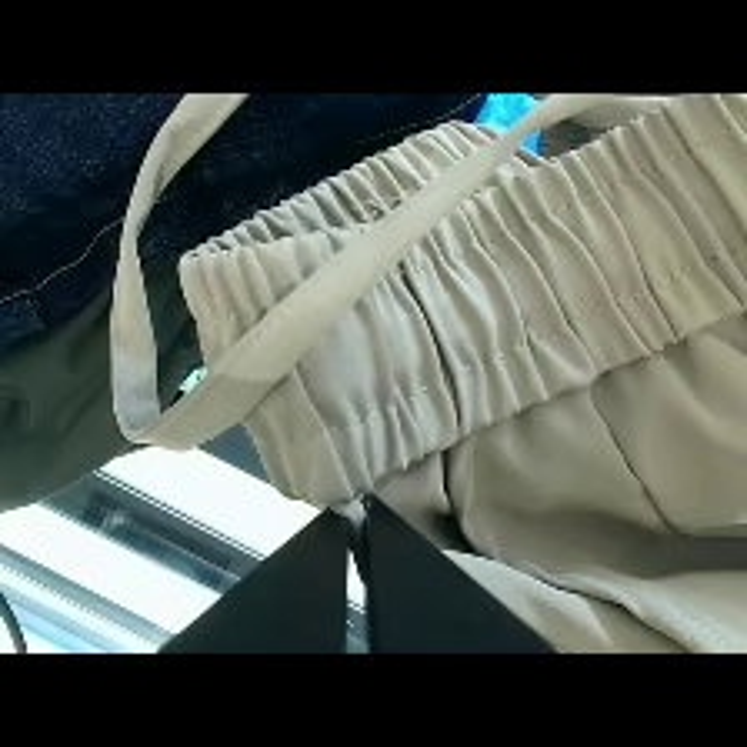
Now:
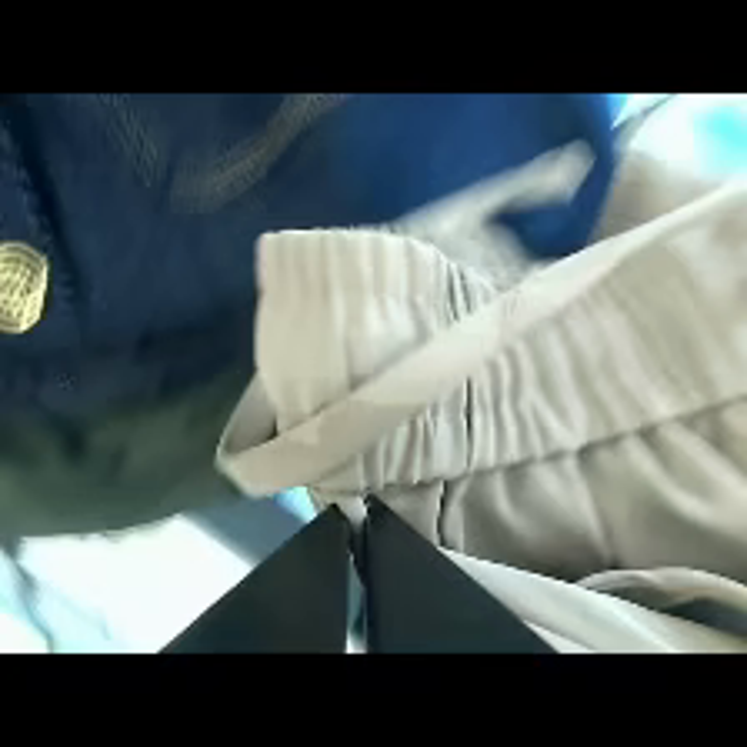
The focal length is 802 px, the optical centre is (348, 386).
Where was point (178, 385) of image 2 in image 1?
[57, 315]
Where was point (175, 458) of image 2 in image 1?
[71, 396]
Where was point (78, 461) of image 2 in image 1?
out of view
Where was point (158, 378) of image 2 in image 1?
[34, 312]
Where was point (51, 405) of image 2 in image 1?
out of view
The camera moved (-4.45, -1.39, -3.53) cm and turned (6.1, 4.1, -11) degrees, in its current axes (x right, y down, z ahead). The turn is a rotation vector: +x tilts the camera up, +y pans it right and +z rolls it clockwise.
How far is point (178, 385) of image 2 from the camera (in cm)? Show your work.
Same point in image 1: (57, 315)
Lens distortion: small
Without the rotation = (57, 315) rotated by (-6.1, -4.1, 11) degrees = (4, 338)
Parallax in x = 4 - 178 = -174 px
Pixels from centre = 4 - 348 = -344 px
Depth = (focal length × move right - pixels from centre × move ahead) / parallax = (802 × (-4.45) - (-344) × (-3.53)) / (-174) = (-3568.9 - 1214.32) / (-174) = -4783.22 / (-174) = 27.5 cm
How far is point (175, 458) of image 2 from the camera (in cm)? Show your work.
Same point in image 1: (71, 396)
Lens distortion: small
Without the rotation = (71, 396) rotated by (-6.1, -4.1, 11) degrees = (-1, 422)
Parallax in x = -1 - 175 = -176 px
Pixels from centre = -1 - 348 = -349 px
Depth = (focal length × move right - pixels from centre × move ahead) / parallax = (802 × (-4.45) - (-349) × (-3.53)) / (-176) = (-3568.9 - 1231.97) / (-176) = -4800.87 / (-176) = 27.3 cm
